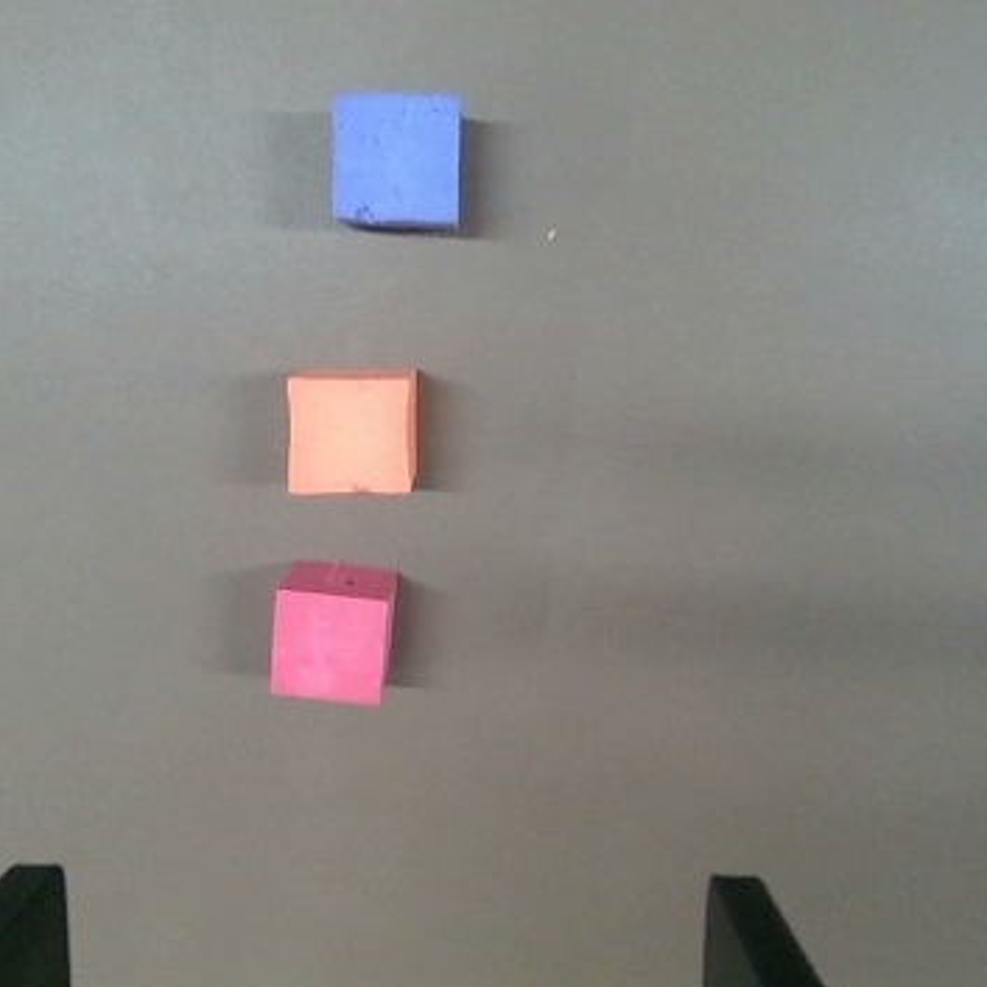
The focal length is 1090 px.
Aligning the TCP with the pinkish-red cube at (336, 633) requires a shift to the left.
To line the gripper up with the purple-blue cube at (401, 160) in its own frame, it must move 20.7 cm up.
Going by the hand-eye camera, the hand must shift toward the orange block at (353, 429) up.
